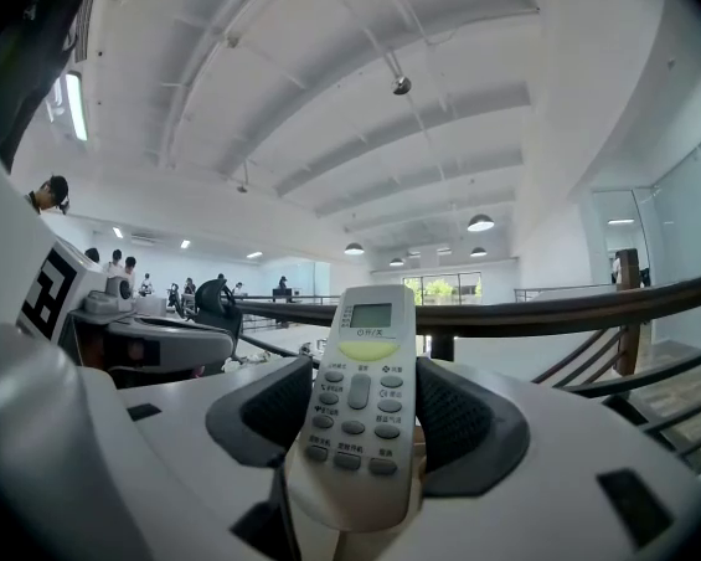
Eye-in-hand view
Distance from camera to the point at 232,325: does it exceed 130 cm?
No
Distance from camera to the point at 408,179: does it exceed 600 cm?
No
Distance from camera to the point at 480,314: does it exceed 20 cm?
Yes
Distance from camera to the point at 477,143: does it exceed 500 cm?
No
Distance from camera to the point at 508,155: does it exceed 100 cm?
Yes
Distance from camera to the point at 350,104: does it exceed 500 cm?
No
